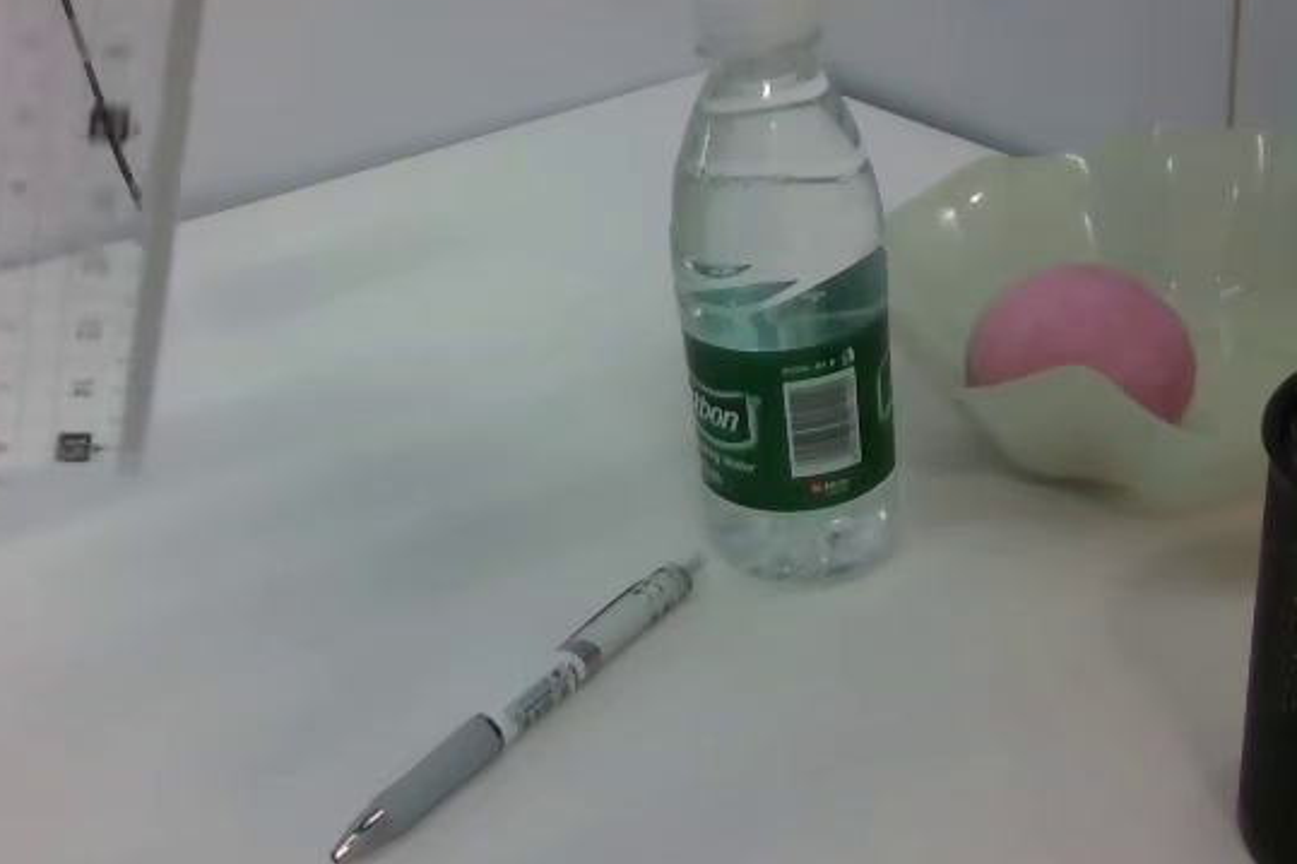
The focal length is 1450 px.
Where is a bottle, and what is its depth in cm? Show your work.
Position in the image: (780, 299)
Endpoints: (674, 273), (883, 259)
Size in the image = √((883 - 674)² + (273 - 259)²) = 209 px
Physical size ≈ 5.7 cm
Distance from the camera = focal length × physical size / size in the image = 1450 × 5.7 / 209 = 39.5 cm
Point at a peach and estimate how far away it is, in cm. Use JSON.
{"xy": [1081, 342], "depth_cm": 44.1}
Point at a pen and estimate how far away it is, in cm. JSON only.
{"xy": [516, 708], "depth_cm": 40.4}
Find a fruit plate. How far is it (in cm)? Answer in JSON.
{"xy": [1177, 191], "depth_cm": 54.6}
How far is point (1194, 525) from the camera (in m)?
0.440
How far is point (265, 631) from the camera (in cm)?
47.4
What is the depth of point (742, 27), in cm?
37.2
